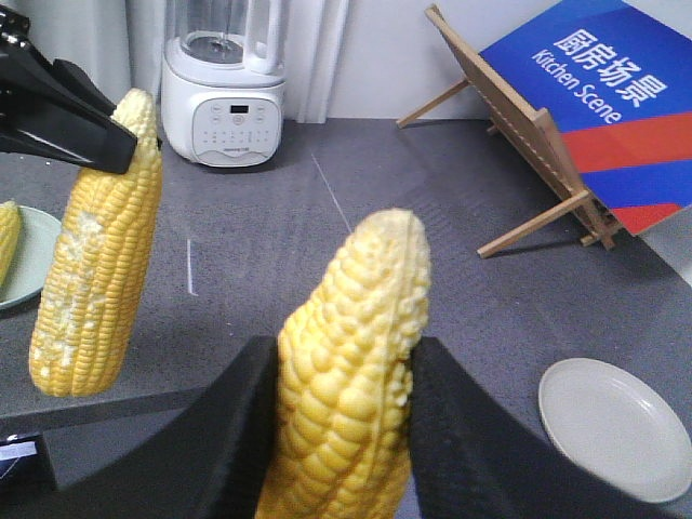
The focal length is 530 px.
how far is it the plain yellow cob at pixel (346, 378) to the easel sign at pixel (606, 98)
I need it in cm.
97.5
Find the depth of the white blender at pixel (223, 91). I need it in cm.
84.2
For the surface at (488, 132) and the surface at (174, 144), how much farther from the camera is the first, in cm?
33.9
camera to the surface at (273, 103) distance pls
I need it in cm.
88.5
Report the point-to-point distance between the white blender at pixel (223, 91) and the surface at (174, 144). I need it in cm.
14.7
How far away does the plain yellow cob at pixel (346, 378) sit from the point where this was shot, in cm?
10.3
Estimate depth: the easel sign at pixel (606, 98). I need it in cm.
92.3
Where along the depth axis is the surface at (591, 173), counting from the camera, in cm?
85.4
